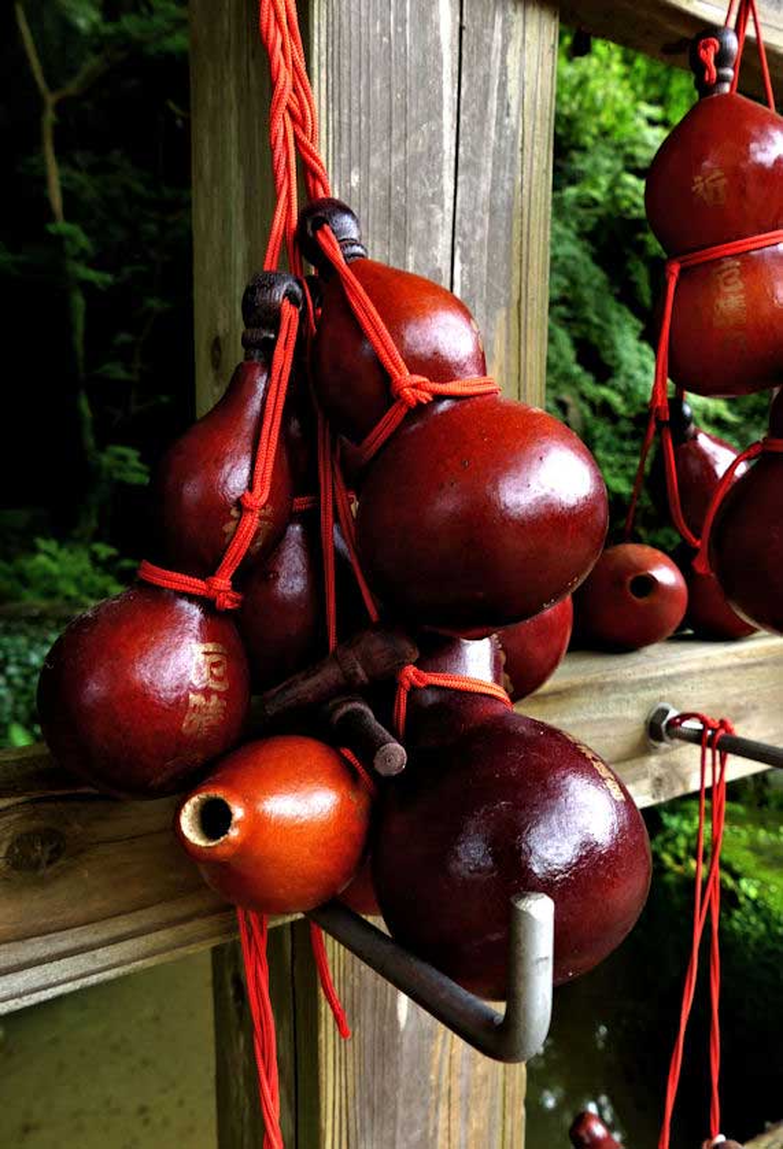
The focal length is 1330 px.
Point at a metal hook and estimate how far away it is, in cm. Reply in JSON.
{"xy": [450, 996], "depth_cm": 39.6}
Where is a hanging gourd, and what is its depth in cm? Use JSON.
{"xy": [443, 451], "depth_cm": 43.7}
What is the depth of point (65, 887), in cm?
53.5
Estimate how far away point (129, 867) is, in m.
0.550
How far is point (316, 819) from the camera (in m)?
0.440
